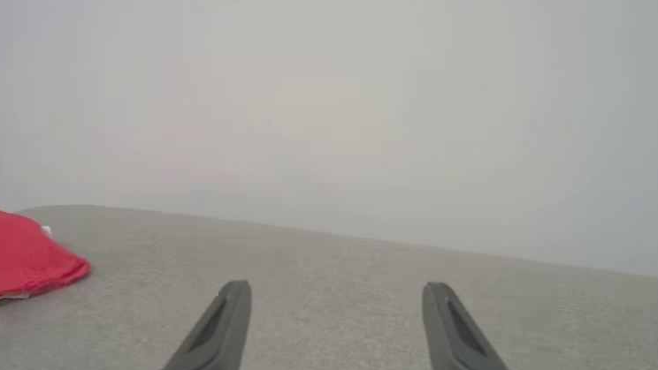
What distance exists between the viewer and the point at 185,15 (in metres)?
0.580

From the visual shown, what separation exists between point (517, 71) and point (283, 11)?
27.8 centimetres

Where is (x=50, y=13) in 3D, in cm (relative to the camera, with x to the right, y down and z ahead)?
(-40.2, -24.8, 64.1)

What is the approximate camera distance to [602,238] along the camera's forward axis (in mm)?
514

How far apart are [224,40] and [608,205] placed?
50.6 centimetres

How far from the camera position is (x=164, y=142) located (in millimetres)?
668

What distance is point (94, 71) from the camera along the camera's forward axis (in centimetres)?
65.8

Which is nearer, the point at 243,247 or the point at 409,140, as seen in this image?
the point at 243,247

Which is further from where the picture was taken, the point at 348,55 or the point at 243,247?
the point at 348,55

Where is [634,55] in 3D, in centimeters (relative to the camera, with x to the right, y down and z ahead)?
(30.5, -13.0, 44.1)

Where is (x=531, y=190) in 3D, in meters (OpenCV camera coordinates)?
(0.240, 0.007, 0.521)

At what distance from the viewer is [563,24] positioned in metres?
0.452

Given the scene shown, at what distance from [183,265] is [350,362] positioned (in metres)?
0.192

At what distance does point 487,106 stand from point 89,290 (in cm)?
44.5

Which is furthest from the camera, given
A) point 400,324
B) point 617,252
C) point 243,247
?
point 617,252

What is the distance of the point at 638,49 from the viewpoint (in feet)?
1.437

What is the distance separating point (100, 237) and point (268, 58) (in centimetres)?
29.2

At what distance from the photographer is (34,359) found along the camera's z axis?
0.964 ft

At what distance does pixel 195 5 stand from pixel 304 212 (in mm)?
307

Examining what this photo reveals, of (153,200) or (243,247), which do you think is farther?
(153,200)

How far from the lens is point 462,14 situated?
0.479m

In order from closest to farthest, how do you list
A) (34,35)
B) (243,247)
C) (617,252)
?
(243,247)
(617,252)
(34,35)

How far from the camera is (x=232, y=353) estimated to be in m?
0.089
